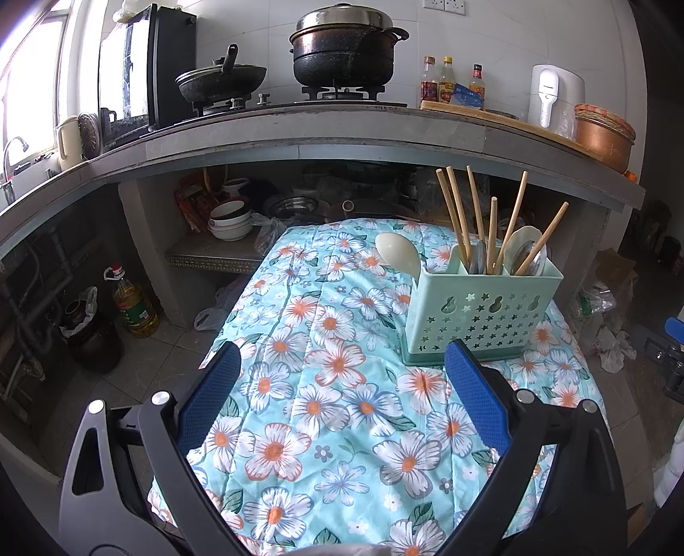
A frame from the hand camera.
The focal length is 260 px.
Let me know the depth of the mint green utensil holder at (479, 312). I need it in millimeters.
about 269 mm
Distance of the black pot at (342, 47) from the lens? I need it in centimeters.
about 45.1 cm
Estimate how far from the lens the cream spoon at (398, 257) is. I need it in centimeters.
about 28.6 cm
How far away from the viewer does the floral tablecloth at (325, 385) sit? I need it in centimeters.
about 28.6 cm
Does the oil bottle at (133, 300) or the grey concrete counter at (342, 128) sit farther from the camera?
the oil bottle
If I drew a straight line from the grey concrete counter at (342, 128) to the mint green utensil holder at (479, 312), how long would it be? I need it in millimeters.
about 400 mm
